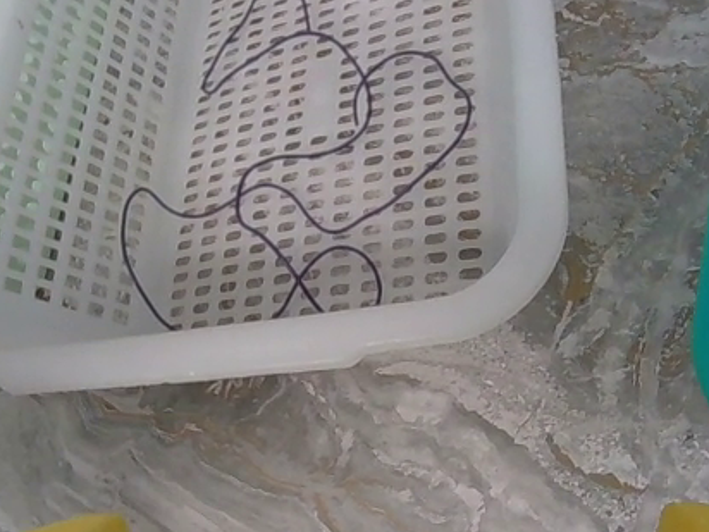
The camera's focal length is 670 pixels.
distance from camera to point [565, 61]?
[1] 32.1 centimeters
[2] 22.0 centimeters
[1]
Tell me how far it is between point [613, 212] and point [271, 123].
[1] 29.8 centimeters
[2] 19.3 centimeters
[2]
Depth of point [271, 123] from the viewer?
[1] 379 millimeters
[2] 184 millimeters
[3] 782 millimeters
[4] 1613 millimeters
[1]
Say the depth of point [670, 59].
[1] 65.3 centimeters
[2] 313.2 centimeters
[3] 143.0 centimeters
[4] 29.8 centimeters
[4]
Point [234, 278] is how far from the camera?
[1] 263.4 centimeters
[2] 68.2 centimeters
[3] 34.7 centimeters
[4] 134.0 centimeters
[3]
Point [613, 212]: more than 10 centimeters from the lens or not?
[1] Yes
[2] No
[1]
